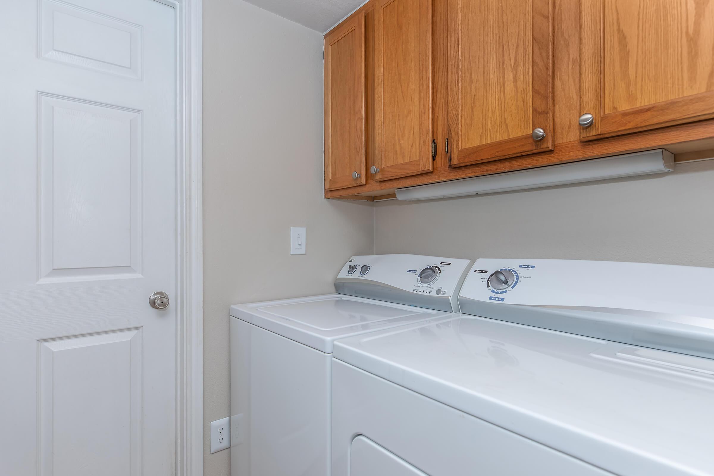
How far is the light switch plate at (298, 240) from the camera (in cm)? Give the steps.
Edges: (298, 227), (298, 254)
Real size ≈ 12.9 cm
Apparent size = 254 - 227 = 27 px
Focal length ≈ 370 px
Depth = focal length × real size / apparent size = 370 × 12.9 / 27 = 176.8 cm
